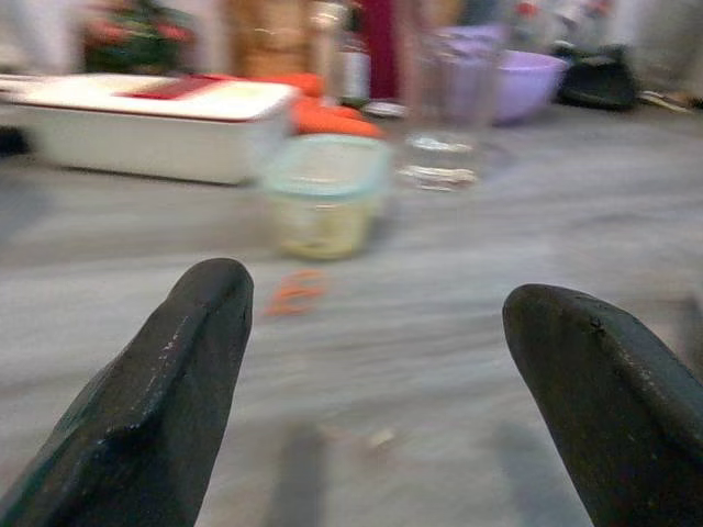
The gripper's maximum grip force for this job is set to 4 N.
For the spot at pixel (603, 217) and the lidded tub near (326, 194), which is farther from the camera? spot at pixel (603, 217)
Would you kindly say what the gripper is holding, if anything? Nothing
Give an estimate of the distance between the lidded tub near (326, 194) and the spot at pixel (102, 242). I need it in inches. 5.6
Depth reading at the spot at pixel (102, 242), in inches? 10.3
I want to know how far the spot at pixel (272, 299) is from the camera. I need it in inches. 8.6
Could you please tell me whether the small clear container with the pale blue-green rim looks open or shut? Shut
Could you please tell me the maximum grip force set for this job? 4 N
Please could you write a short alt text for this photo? A blurry view between two dark gripper fingers of a grey surface with containers, a clear glass and a purple bowl.
